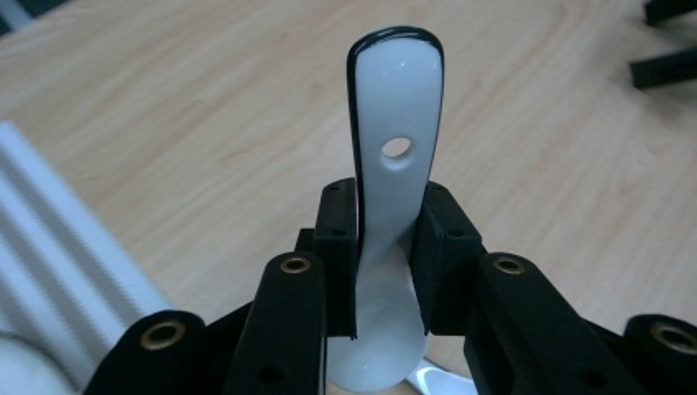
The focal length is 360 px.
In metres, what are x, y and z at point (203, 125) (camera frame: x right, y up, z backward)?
(-0.111, 0.055, -0.272)

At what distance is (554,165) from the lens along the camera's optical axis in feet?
0.826

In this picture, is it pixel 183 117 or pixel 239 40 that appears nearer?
pixel 183 117

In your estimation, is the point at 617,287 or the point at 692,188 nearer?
the point at 617,287

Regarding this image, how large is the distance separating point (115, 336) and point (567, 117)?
34.0 centimetres

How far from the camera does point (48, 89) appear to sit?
29.2 centimetres

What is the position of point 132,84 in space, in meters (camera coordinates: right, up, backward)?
(-0.179, 0.093, -0.292)

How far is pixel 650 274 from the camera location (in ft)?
0.715

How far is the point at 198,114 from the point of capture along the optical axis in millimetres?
277

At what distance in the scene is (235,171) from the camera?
10.00 inches

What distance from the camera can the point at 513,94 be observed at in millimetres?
280

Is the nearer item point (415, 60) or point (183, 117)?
point (415, 60)

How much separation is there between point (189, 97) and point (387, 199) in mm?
252

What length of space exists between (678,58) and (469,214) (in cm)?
19.1

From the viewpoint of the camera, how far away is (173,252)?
229mm

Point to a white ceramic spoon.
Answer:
(398, 148)

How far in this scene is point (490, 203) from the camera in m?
0.240

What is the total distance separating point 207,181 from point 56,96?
0.527ft
